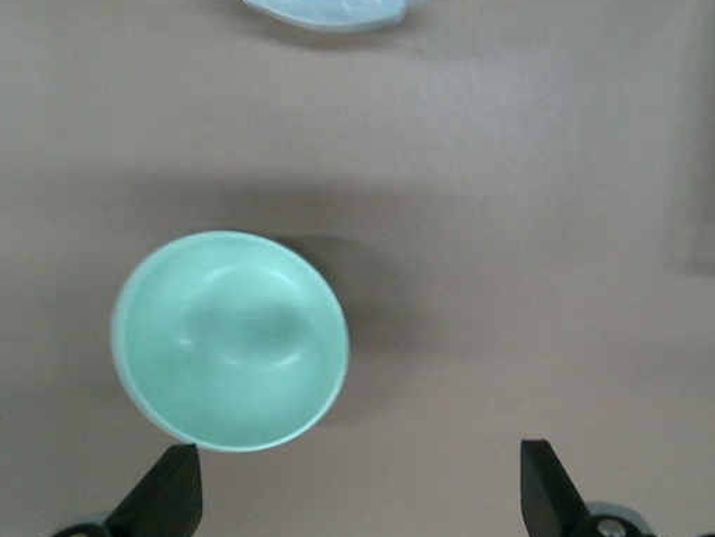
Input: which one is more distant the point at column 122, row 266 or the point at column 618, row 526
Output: the point at column 122, row 266
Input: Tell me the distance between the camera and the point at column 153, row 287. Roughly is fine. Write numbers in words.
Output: thirty-four centimetres
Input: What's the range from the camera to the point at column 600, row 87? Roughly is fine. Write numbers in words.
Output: thirty-two centimetres
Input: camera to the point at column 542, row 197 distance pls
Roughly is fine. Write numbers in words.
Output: thirty-four centimetres
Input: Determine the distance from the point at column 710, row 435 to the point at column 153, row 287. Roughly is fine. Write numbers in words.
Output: thirty-nine centimetres
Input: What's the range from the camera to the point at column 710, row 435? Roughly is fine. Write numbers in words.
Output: thirty-seven centimetres
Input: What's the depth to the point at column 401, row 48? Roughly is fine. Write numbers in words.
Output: thirty-three centimetres
